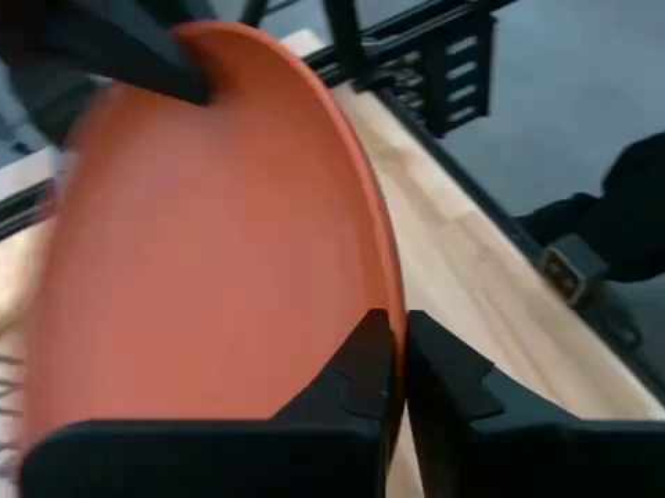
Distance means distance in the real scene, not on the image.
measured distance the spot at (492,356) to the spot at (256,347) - 31 cm
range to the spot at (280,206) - 15 cm
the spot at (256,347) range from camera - 15 cm
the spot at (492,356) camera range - 40 cm
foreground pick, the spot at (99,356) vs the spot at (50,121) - The spot at (99,356)
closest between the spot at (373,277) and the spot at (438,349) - The spot at (438,349)
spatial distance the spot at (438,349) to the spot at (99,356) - 16 cm
